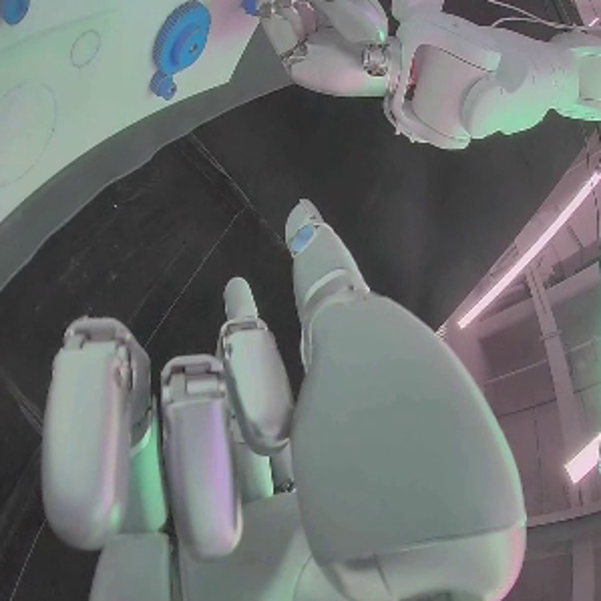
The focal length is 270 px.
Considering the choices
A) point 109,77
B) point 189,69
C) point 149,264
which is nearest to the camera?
point 109,77

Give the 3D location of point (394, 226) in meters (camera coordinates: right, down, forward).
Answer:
(0.390, -0.253, 1.076)

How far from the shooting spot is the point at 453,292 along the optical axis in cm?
128.8

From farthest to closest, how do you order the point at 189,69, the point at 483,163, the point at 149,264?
the point at 483,163 → the point at 149,264 → the point at 189,69

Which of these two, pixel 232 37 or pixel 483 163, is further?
pixel 483 163

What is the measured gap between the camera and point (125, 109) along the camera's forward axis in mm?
210

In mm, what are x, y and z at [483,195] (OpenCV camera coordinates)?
(810, -394, 1018)

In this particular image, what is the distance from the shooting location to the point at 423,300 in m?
1.292

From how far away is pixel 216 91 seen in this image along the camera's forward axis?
1.180 feet

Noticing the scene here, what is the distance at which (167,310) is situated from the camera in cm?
76.1

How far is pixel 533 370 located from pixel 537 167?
2104mm

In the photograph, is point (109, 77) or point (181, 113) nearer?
point (109, 77)

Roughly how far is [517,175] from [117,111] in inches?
56.31

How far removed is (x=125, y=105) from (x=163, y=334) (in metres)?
0.641

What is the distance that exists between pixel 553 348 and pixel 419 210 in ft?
6.561

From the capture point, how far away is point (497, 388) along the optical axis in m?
2.415

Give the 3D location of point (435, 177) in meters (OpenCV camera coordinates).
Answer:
(0.535, -0.407, 0.975)

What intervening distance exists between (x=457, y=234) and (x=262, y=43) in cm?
109.3

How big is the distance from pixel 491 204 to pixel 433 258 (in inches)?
14.02

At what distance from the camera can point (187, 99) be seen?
1.009 feet

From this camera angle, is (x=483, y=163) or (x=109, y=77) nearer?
(x=109, y=77)

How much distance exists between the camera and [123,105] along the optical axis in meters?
0.204

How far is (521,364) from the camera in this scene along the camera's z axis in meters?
2.237
